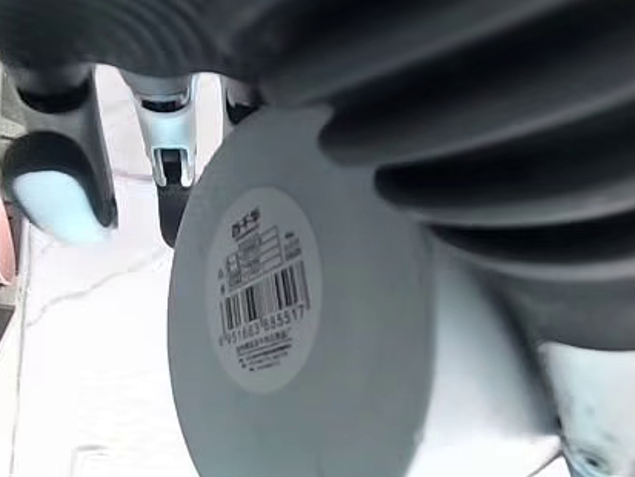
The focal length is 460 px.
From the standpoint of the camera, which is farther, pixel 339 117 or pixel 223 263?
pixel 223 263

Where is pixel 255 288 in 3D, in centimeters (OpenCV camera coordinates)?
(-1.3, 1.0, 9.5)

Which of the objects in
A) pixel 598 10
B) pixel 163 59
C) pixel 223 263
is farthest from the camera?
pixel 223 263

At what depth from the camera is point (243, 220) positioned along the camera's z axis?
9.9cm

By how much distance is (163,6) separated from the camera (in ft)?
0.211

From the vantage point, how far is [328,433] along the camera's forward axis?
8.0 centimetres

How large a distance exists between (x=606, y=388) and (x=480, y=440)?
2.1cm

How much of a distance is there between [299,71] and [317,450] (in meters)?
0.063

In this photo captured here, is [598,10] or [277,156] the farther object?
[277,156]

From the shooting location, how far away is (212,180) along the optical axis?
0.110 metres

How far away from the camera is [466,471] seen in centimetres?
7.8

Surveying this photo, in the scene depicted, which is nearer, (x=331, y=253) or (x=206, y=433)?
(x=331, y=253)

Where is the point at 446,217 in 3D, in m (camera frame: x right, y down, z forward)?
(0.017, -0.003, 0.064)

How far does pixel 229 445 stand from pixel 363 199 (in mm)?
62

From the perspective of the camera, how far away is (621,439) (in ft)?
0.253

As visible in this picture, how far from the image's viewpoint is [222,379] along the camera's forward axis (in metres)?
0.102

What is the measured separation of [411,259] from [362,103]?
2.4cm

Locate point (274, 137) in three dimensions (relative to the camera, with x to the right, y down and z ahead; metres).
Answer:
(-0.008, -0.020, 0.092)

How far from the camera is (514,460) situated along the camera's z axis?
8.3 cm

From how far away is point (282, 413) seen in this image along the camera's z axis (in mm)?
88

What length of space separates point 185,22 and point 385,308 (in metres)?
0.051

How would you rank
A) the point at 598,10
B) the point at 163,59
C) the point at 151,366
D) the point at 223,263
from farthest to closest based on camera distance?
the point at 151,366 > the point at 223,263 > the point at 163,59 > the point at 598,10
